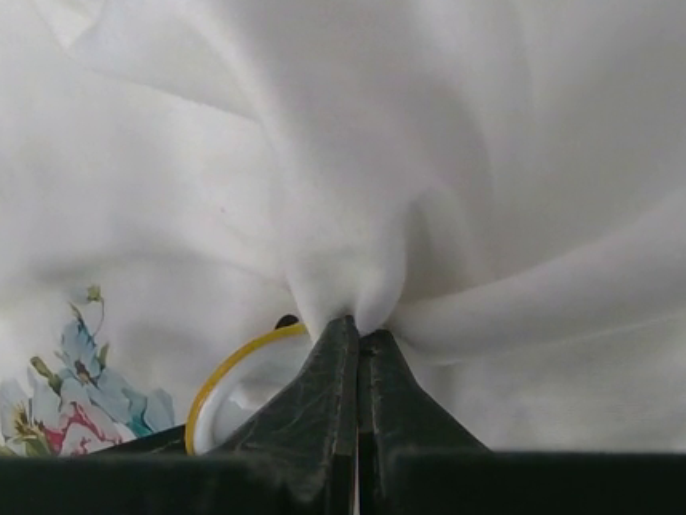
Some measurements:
Next: pixel [239, 379] or pixel [653, 253], which is closer to the camera?
Pixel [653, 253]
For the shirt at [587, 119] and pixel [154, 400], whose distance to the camera is larger?
Pixel [154, 400]
What distance separates pixel [293, 50] from the camera? In centimeters, please.
13.4 cm
Could you estimate how far pixel [55, 443] is from the camera? In centimeters, please.
26.6 cm
How long would a straight line from pixel [293, 50] to the shirt at [587, 119] be? In centimeters, please.
5.7 cm
How far does pixel [168, 347] sit from pixel [55, 443]? In centimeters, please.
9.1 cm
distance camera pixel [184, 187]
In centimeters, please.
18.3 cm
